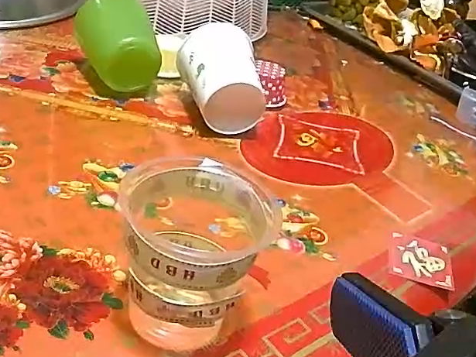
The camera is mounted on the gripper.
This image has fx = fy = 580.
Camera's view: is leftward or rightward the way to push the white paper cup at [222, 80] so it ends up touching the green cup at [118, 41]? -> leftward
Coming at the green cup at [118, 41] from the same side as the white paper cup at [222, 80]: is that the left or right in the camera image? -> right
